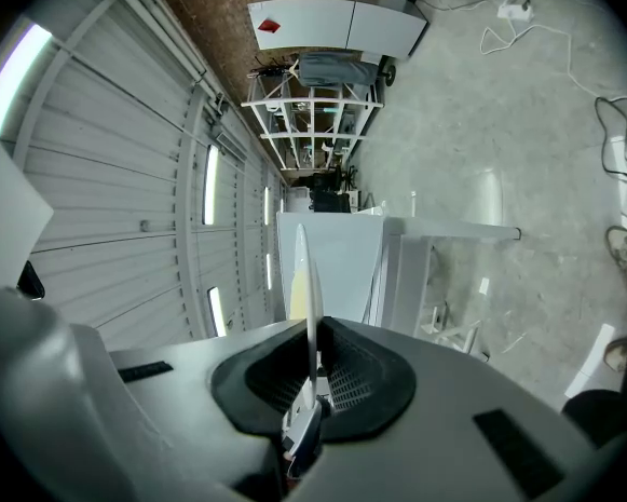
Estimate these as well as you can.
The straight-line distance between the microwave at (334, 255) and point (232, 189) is 3.6 m.
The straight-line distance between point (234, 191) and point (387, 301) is 3.8 m.
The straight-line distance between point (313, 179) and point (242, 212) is 1.8 m.
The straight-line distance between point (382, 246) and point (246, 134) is 4.0 m.
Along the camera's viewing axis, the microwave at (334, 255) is 0.4 m out.
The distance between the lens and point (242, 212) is 3.5 m.
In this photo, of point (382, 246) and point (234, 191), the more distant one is point (234, 191).
